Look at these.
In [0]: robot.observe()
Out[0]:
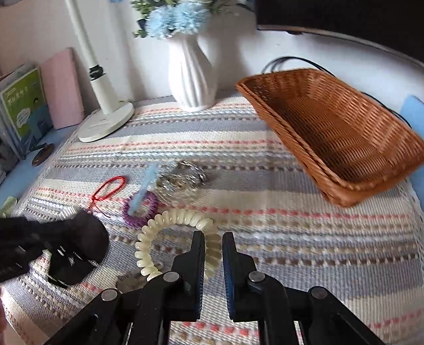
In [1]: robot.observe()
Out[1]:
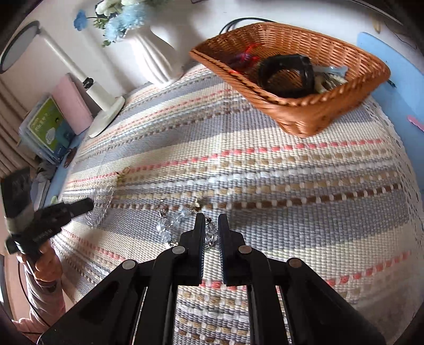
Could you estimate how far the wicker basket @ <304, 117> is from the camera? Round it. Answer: The wicker basket @ <304, 117> sits 0.09 metres from the camera.
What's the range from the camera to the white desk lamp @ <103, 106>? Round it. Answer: From the lens, the white desk lamp @ <103, 106> is about 0.39 metres away.
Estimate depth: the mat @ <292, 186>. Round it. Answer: The depth of the mat @ <292, 186> is 0.13 metres.
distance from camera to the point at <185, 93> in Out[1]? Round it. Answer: By my estimate, the point at <185, 93> in Out[1] is 0.28 metres from the camera.
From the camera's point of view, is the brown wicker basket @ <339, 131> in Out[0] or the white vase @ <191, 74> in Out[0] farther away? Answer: Out of the white vase @ <191, 74> in Out[0] and the brown wicker basket @ <339, 131> in Out[0], the one further from the camera is the white vase.
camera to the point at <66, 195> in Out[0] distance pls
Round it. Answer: The estimated depth of the point at <66, 195> in Out[0] from the camera is 0.29 metres.
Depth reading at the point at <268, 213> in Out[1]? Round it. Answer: The camera's distance to the point at <268, 213> in Out[1] comes out to 0.12 metres.
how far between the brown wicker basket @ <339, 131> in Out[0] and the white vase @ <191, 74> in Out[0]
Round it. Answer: A straight line from the brown wicker basket @ <339, 131> in Out[0] to the white vase @ <191, 74> in Out[0] would be 0.27 metres long.
